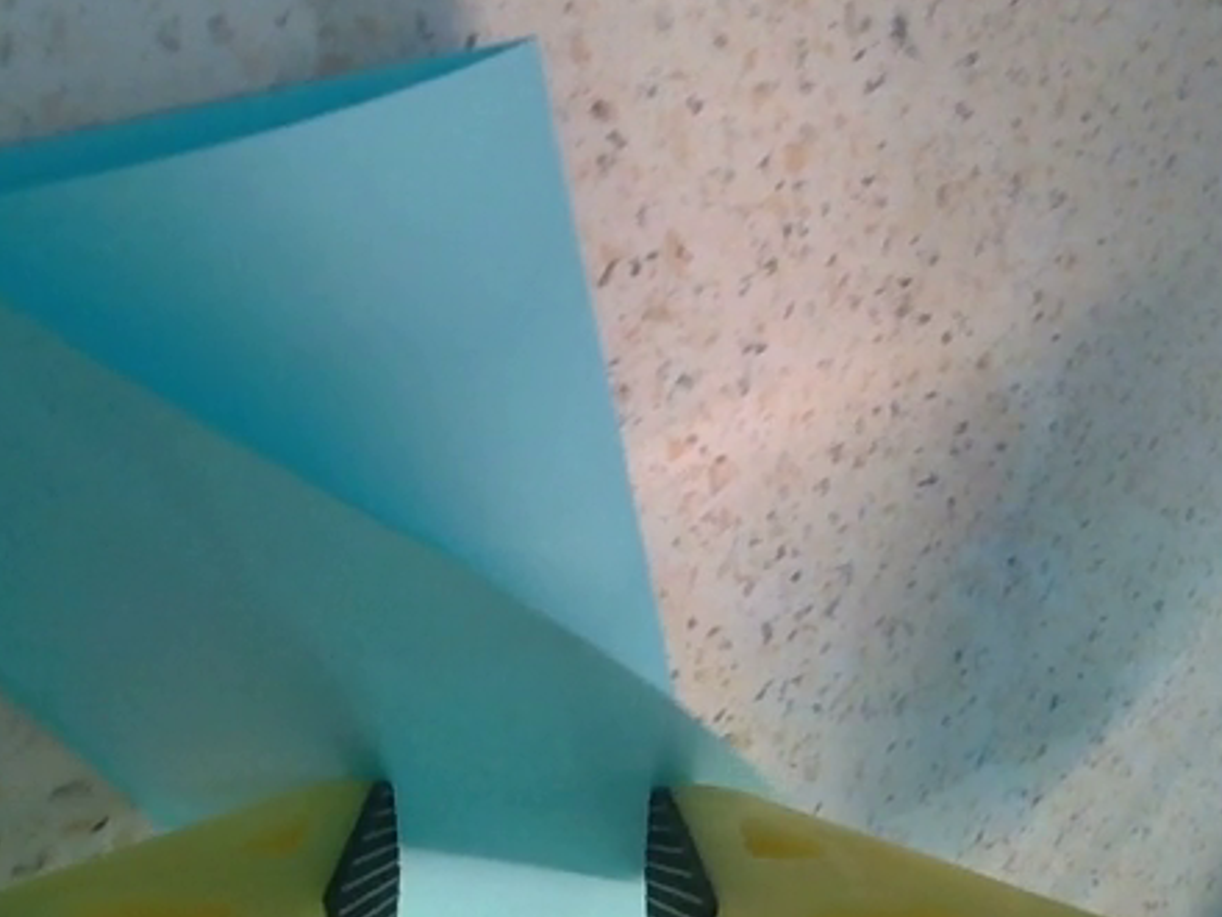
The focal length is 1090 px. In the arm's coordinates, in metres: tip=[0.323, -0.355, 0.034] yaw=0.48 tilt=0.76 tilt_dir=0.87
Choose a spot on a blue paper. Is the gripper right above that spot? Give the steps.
Blue paper: at (215, 629)
Where the gripper would land: (407, 756)
Error right in the image ≈ -0.017 m
Error up in the image ≈ 0.017 m
Image right, in the arm's axes = (cos(yaw), sin(yaw)) = (cos(0.48), sin(0.48)) = (0.887, 0.462)
Image up, in the arm's axes = (-sin(yaw), cos(yaw)) = (-0.462, 0.887)
Move = error right × image right + error up × image up = -0.017 × (0.887, 0.462) + 0.017 × (-0.462, 0.887) = (-0.023, 0.007) m
Target = tip + move = (0.323, -0.355) + (-0.023, 0.007) = (0.300, -0.348) m
Distance to move = √((-0.023)² + 0.007²) = 0.024 m
Lined up (within 0.02 m)? 0.024 ≥ 0.02, so no
